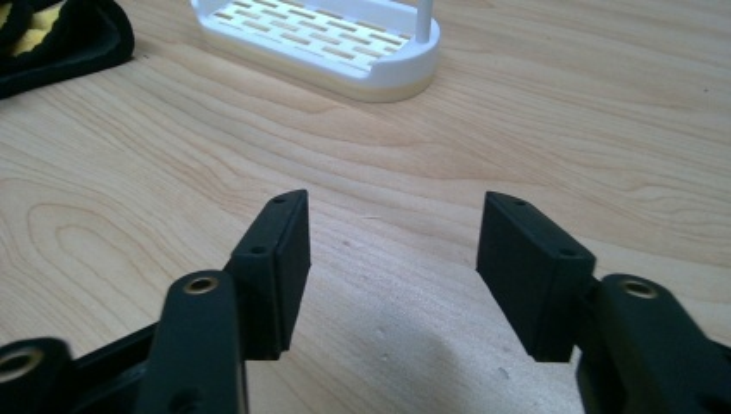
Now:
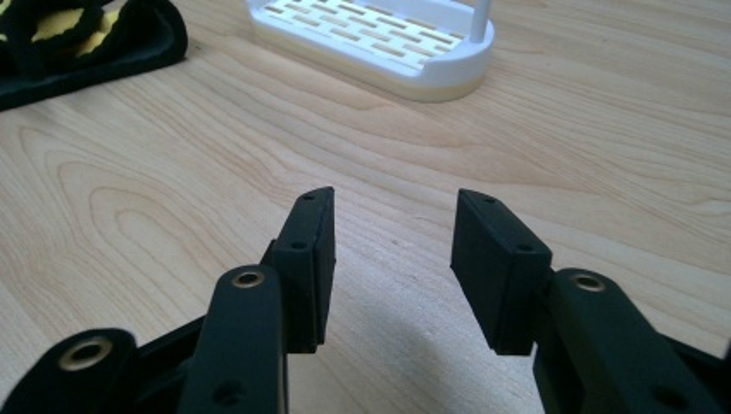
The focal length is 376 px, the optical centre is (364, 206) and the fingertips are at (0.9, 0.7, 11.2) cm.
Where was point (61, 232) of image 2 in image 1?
out of view
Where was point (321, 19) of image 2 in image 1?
[271, 24]
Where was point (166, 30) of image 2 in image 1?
[111, 29]
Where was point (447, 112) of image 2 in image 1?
[398, 112]
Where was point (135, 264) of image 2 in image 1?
[77, 281]
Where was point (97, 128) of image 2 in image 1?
[36, 142]
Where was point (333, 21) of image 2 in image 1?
[284, 26]
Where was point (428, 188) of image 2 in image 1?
[379, 188]
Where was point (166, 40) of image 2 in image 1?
[111, 40]
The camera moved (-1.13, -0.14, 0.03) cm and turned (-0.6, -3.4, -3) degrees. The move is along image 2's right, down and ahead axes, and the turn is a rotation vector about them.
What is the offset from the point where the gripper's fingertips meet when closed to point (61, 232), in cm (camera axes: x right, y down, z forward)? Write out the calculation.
In image 1: out of view, so can't triangulate
Estimated depth: about 15.9 cm
Right of the camera: about -13.0 cm
Down from the camera: about 1.1 cm
Offset = (right, down, depth) - fingertips = (-13.0, 1.1, 15.9) - (0.9, 0.7, 11.2) = (-13.9, 0.4, 4.7) cm
Between the fingers? no
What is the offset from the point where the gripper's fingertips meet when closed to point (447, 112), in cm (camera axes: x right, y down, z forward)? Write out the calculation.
In image 1: (398, 112)
Lens distortion: small
Corrected for the turn = (398, 112) rotated by (0.6, 3.4, 3) degrees = (426, 110)
Shift in x = 426 - 447 = -21 px
Pixels from centre = 426 - 364 = 62 px
Depth = (focal length * move right - pixels from centre * move ahead) / shift = (376 * (-1.13) - 62 * 0.03) / (-21) = (-424.88 - 1.86) / (-21) = -426.74 / (-21) = 20.3 cm
Right of the camera = (x - centre x) * depth / focal length = (447 - 364) * 20.3 / 376 = 4.5 cm
Down from the camera = (y - centre y) * depth / focal length = (112 - 206) * 20.3 / 376 = -5.1 cm
Offset = (right, down, depth) - fingertips = (4.5, -5.1, 20.3) - (0.9, 0.7, 11.2) = (3.6, -5.8, 9.1) cm
Between the fingers? no
